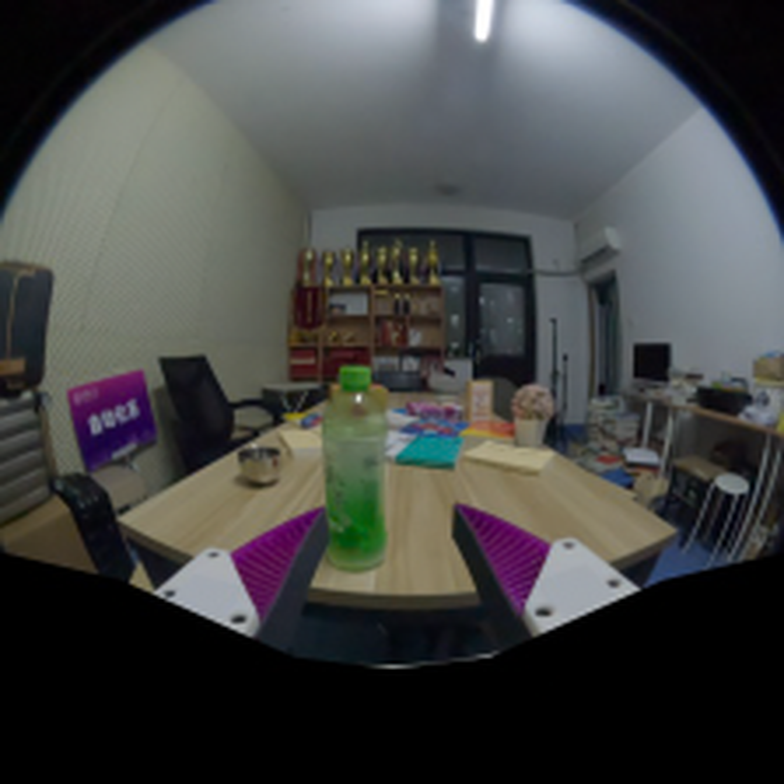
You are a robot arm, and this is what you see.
Is it false that the small round metal cup at x=257, y=463 is closer to the camera than the green plastic bottle at x=355, y=414? yes
To focus on the green plastic bottle at x=355, y=414 instead of the small round metal cup at x=257, y=463, should a photographer set the lens farther or nearer? nearer
